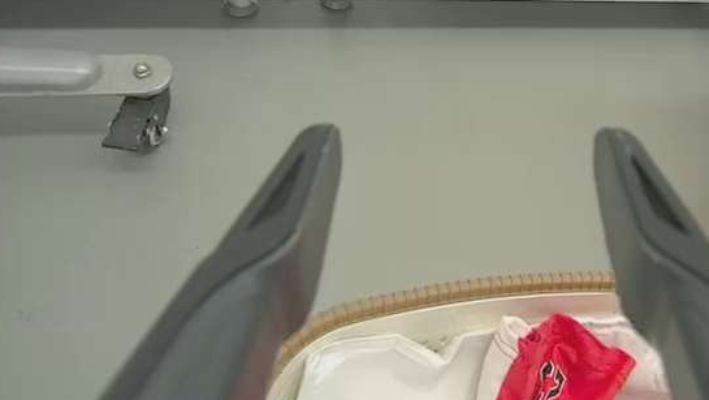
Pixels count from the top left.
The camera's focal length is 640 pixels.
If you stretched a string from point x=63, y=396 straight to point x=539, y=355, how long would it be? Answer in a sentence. Taking depth into account, point x=63, y=396 and point x=539, y=355 are 33.4 cm apart.
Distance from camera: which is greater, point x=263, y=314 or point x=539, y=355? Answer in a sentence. Of point x=263, y=314 and point x=539, y=355, the one sitting further away is point x=539, y=355.
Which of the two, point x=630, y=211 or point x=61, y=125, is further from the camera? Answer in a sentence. Of point x=630, y=211 and point x=61, y=125, the one sitting further away is point x=61, y=125.
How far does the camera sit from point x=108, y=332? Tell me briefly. The camera sees point x=108, y=332 at a depth of 52.1 cm.
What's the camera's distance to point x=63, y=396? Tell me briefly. The picture puts point x=63, y=396 at a depth of 49.6 cm.
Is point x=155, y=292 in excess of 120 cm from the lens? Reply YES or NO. NO
